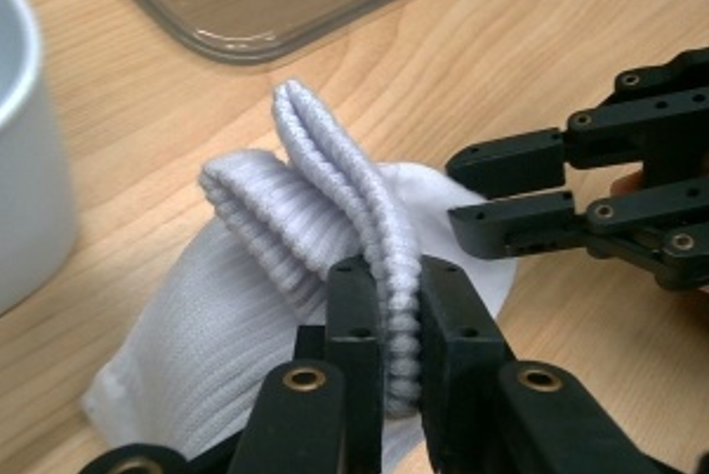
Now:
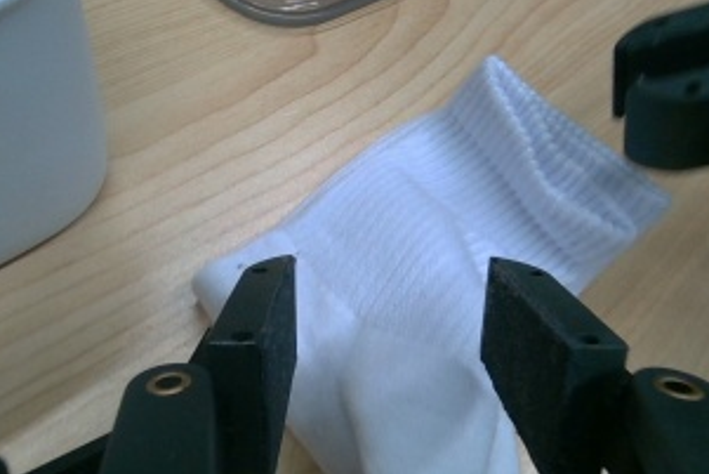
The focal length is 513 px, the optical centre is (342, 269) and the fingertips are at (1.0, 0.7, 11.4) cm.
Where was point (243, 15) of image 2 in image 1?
[200, 55]
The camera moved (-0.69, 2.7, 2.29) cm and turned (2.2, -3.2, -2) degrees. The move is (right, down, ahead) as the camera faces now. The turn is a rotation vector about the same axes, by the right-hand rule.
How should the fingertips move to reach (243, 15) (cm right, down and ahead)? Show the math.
In image 1: (200, 55)
Lens distortion: small
Without the rotation = (200, 55) rotated by (-2.2, 3.2, 2) degrees = (239, 76)
Parallax in y = 76 − 15 = 61 px
Pixels from centre = 76 − 269 = -193 px
Depth = (focal length × move down − pixels from centre × move ahead) / parallax = (513 × 2.7 − (-193) × 2.29) / 61 = (1385.1 − (-441.97)) / 61 = 1827.07 / 61 = 30.0 cm
Right of the camera = (x − centre x) × depth / focal length = (243 − 342) × 30.0 / 513 = -5.8 cm
Down from the camera = (y − centre y) × depth / focal length = (15 − 269) × 30.0 / 513 = -14.9 cm
From the fingertips = (right, down, depth) − fingertips = (-5.8, -14.9, 30.0) − (1.0, 0.7, 11.4) = (-6.8, -15.6, 18.6) cm
Between the fingers? no
